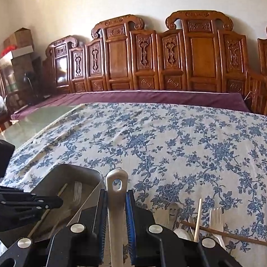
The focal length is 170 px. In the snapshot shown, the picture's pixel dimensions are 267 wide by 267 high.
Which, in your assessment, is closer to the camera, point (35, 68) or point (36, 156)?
point (36, 156)

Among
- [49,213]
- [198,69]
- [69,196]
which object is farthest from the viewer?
[198,69]

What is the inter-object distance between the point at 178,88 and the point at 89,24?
1.057 metres

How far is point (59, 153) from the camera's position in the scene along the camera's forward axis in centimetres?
47.9

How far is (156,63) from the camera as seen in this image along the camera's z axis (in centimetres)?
128.1

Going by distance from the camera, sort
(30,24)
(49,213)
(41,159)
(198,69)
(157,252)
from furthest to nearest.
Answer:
(30,24) > (198,69) > (41,159) > (49,213) > (157,252)

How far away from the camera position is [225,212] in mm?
244

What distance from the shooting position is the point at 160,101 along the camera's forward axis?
1.073 meters

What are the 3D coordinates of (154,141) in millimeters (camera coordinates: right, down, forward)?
(57, 21, 469)

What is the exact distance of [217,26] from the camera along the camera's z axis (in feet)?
3.223

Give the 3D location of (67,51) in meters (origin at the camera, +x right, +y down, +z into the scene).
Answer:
(-0.677, -0.905, 1.599)

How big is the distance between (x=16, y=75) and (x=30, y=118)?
121.7 centimetres

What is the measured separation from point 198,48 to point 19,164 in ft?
4.266

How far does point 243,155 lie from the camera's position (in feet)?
1.199

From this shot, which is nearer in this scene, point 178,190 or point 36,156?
point 178,190

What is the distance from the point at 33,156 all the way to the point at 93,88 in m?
1.217

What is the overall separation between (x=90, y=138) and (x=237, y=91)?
43.32 inches

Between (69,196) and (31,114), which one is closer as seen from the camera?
(69,196)

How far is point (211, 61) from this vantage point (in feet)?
3.592

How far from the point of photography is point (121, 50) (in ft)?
4.497

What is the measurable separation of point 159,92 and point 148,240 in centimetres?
122.5

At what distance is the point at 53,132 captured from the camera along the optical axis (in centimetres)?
61.7

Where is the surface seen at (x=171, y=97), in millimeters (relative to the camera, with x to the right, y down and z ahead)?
(249, -237, 1101)
